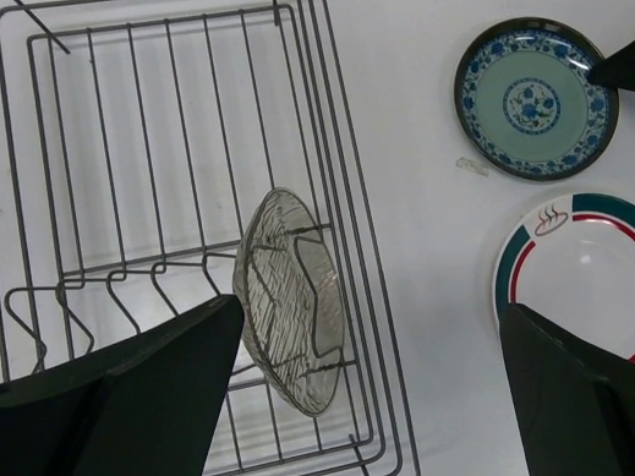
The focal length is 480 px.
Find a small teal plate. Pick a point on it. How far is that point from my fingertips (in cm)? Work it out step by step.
Where the fingertips would meet: pixel (368, 309), depth ≈ 14.9 cm
Small teal plate: pixel (530, 110), depth ≈ 43.4 cm
Ahead = object depth - fingertip depth = 43.4 - 14.9 = 28.5 cm
Right of the fingertips ≈ 13.5 cm
Down from the fingertips ≈ -14.8 cm
Straight-line distance = sqrt(ahead^2 + right^2 + down^2) = sqrt(28.5^2 + 13.5^2 + (-14.8)^2) = 34.8 cm
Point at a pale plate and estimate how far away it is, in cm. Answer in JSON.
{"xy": [590, 262], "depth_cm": 42.4}
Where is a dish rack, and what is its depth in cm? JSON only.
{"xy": [171, 86], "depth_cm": 40.2}
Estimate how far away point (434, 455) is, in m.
0.394
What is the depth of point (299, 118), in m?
0.412
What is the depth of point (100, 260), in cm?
38.0
